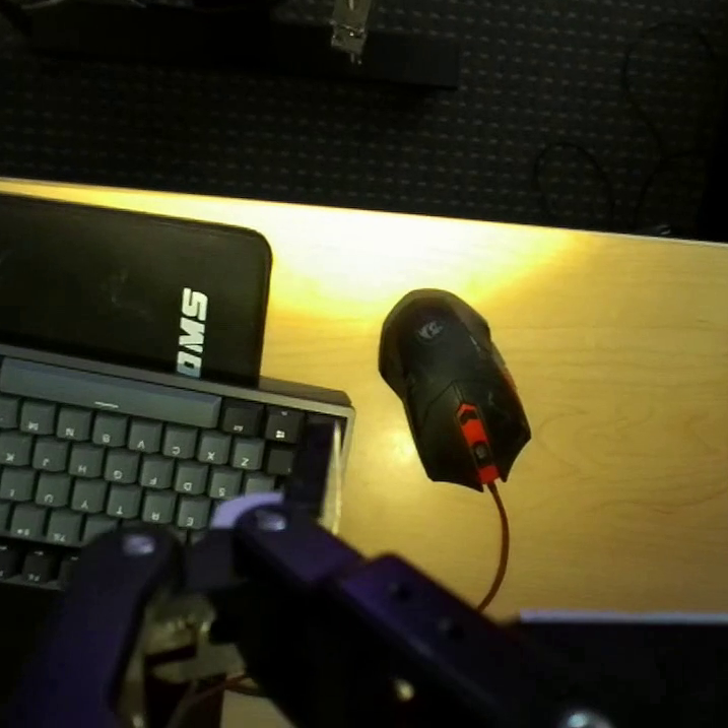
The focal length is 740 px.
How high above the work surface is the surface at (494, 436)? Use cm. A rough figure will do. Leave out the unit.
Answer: 3
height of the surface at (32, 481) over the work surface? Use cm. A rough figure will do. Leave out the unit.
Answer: 3
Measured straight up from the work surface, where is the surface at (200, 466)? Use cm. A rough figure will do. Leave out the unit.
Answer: 3
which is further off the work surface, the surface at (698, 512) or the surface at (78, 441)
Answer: surface at (78, 441)
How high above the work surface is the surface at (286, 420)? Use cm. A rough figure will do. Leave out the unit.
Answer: 3
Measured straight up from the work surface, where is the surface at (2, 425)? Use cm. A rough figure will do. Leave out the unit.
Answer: 4
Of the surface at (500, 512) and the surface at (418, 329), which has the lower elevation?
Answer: surface at (500, 512)
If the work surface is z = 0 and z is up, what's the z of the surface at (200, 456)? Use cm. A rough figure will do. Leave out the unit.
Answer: 3
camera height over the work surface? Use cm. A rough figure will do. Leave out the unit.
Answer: 44
